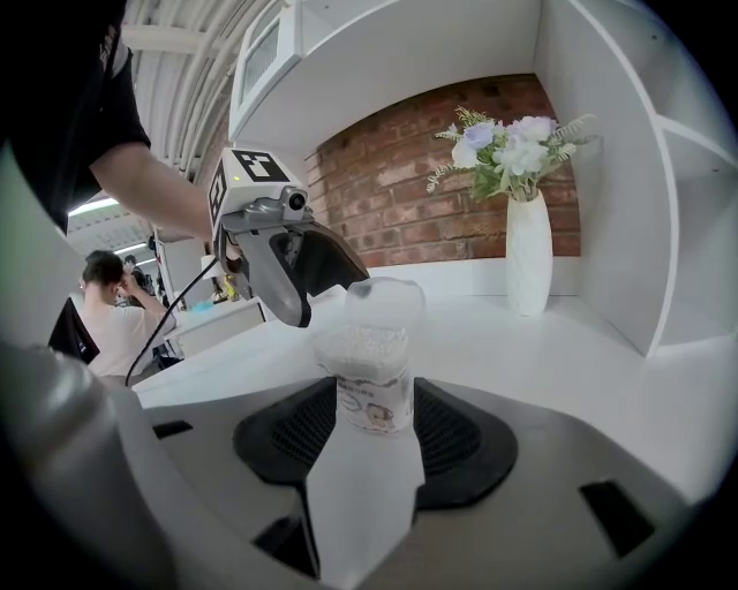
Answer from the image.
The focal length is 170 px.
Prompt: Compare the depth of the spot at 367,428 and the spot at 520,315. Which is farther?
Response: the spot at 520,315

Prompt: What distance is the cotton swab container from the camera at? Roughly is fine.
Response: 100 mm

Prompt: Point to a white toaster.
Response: This image doesn't seem to have a white toaster in it.

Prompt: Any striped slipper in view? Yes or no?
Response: no

